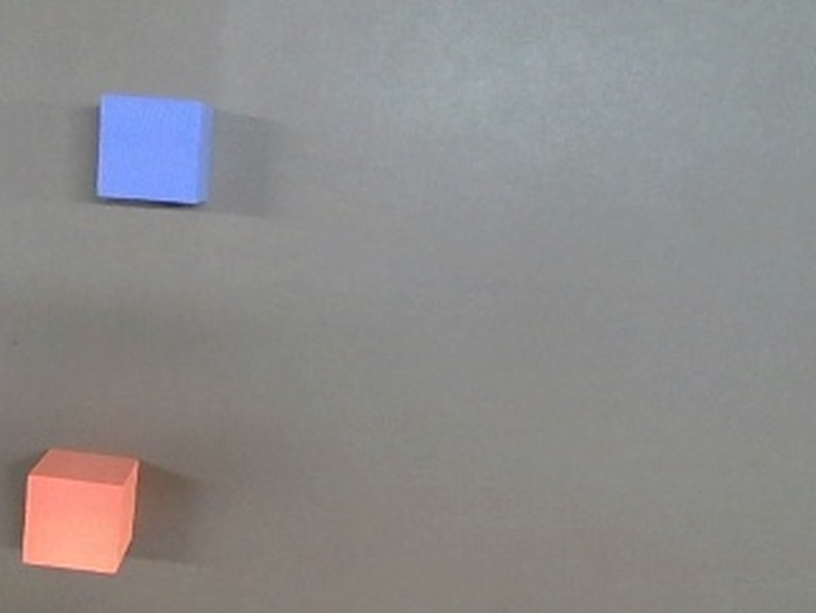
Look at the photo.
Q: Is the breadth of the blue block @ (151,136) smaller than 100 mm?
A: yes
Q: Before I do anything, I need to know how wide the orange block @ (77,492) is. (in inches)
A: 2.7 in
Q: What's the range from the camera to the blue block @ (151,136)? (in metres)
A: 0.583 m
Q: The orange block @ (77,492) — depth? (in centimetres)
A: 62.9 cm
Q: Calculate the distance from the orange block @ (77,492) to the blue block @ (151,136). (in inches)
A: 9.0 in
